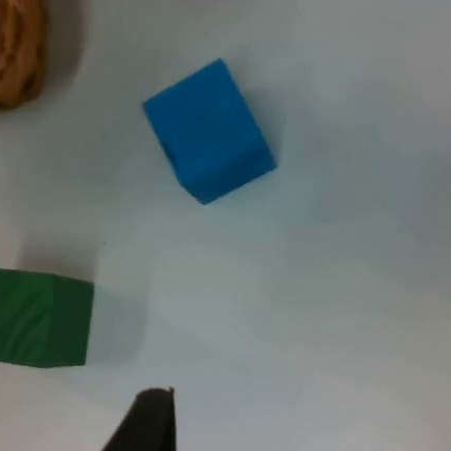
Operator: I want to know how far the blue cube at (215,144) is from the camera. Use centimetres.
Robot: I'd say 32.3 cm.
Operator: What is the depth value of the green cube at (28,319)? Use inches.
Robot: 13.2 in.
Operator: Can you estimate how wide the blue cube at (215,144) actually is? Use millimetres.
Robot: Something like 48 mm.
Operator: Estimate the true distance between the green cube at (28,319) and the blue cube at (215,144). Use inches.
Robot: ~5.2 in
